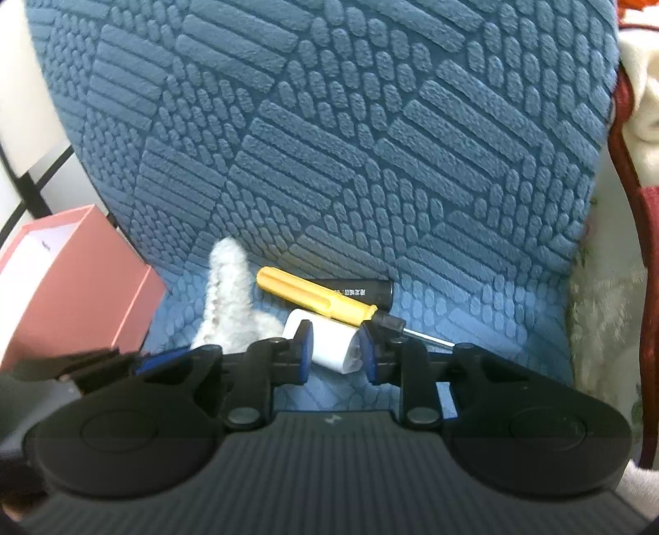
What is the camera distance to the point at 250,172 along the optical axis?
164mm

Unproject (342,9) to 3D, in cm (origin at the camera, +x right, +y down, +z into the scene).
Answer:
(0.4, -9.7, 9.0)

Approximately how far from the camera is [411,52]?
0.099m

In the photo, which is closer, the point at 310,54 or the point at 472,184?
the point at 310,54

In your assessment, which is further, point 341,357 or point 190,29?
point 341,357

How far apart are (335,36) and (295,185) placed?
0.278 ft

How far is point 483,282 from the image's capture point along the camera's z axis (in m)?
0.187

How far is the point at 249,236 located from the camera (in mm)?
209

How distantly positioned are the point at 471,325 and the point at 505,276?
49mm

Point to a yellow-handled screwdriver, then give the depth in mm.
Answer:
(313, 296), 214 mm

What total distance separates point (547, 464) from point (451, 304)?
181mm

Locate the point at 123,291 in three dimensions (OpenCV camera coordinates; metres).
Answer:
(-0.220, 0.034, 0.267)

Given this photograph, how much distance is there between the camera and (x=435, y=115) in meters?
0.117

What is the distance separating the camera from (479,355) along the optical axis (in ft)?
0.265

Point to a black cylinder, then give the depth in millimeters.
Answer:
(358, 292), 218 millimeters

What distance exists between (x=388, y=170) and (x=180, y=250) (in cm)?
18.5

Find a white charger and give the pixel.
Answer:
(330, 342)

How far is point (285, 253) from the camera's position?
8.49 inches

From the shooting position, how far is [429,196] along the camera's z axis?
0.150m

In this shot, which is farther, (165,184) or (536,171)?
(165,184)
